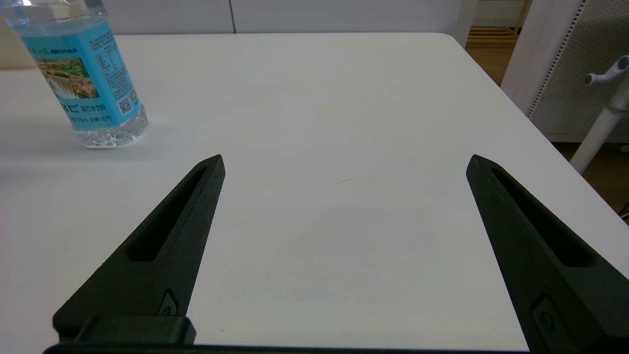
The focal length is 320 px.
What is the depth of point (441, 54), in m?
0.500
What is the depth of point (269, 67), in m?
0.484
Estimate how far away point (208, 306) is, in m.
0.234
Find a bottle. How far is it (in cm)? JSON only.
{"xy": [88, 84], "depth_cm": 29.4}
